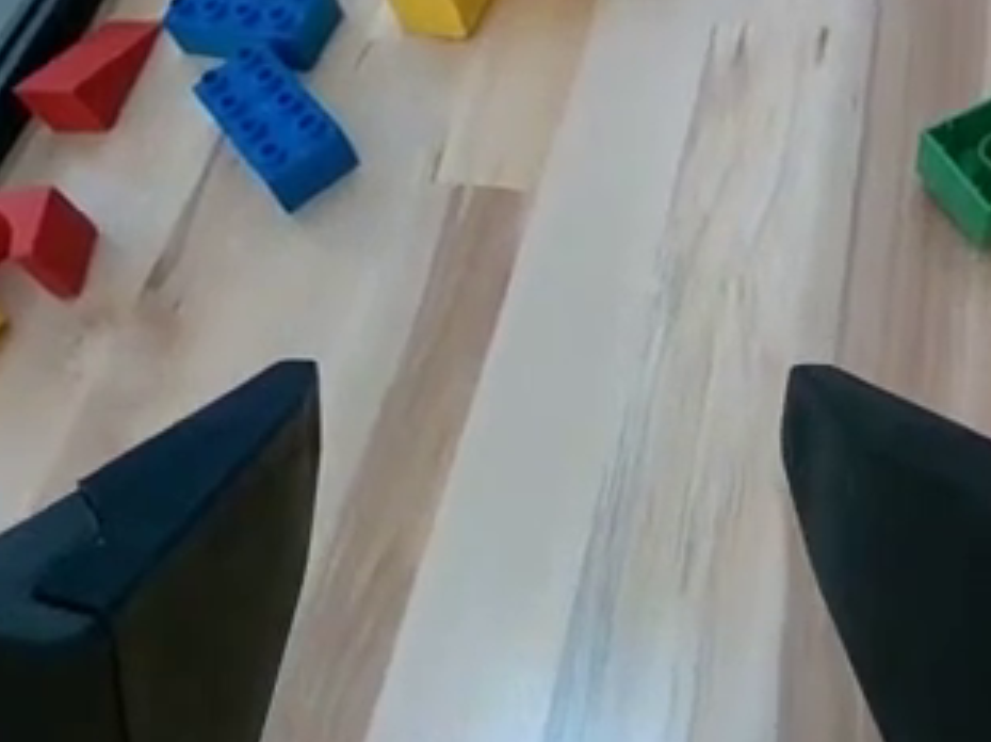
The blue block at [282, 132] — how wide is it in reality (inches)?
1.2 in
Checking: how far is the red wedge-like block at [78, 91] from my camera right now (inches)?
15.5 in
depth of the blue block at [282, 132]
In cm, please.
35.7 cm
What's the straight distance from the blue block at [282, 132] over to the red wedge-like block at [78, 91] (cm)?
9.5 cm
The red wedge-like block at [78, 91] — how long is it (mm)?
56 mm
